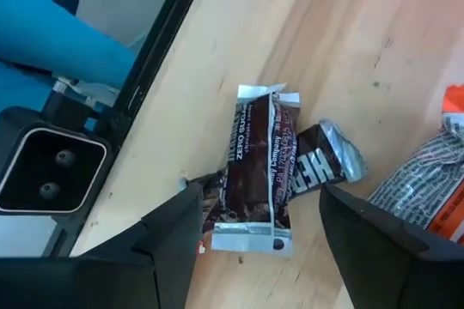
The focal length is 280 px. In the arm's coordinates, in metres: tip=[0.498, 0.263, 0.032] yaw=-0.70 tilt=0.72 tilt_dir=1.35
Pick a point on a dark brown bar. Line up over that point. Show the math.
Dark brown bar: pixel (256, 168)
Where the gripper would land: (269, 200)
Gap right in the image ≈ -0.005 m
Gap up in the image ≈ 0.013 m
Image right, in the arm's axes = (cos(yaw), sin(yaw)) = (cos(-0.70), sin(-0.70)) = (0.765, -0.644)
Image up, in the arm's axes = (-sin(yaw), cos(yaw)) = (0.644, 0.765)
Move = gap right × image right + gap up × image up = -0.005 × (0.765, -0.644) + 0.013 × (0.644, 0.765) = (0.005, 0.013) m
Target = tip + move = (0.498, 0.263) + (0.005, 0.013) = (0.503, 0.276) m
Distance to move = √(0.005² + 0.013²) = 0.014 m
Lined up already (within 0.02 m)? 0.014 < 0.02, so yes
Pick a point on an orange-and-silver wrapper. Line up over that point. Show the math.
Orange-and-silver wrapper: pixel (460, 172)
Where the gripper would land: (269, 200)
Gap right in the image ≈ 0.065 m
Gap up in the image ≈ 0.008 m
Image right, in the arm's axes = (cos(yaw), sin(yaw)) = (cos(-0.70), sin(-0.70)) = (0.765, -0.644)
Image up, in the arm's axes = (-sin(yaw), cos(yaw)) = (0.644, 0.765)
Move = gap right × image right + gap up × image up = 0.065 × (0.765, -0.644) + 0.008 × (0.644, 0.765) = (0.055, -0.036) m
Target = tip + move = (0.498, 0.263) + (0.055, -0.036) = (0.553, 0.227) m
Distance to move = √(0.055² + (-0.036)²) = 0.066 m
Lined up already (within 0.02 m)? 0.066 ≥ 0.02, so no
